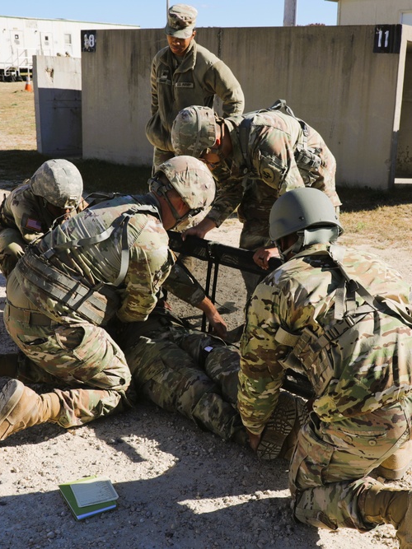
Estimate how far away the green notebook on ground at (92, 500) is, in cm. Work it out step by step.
Endpoints: (66, 502), (113, 487)
Physical span ≈ 22.0 cm
Span in pixels = √((113 − 66)² + (502 − 487)²) = 49 px
Focal length ≈ 670 px
Depth = focal length × physical span ÷ span in pixels = 670 × 22.0 ÷ 49 = 300.8 cm
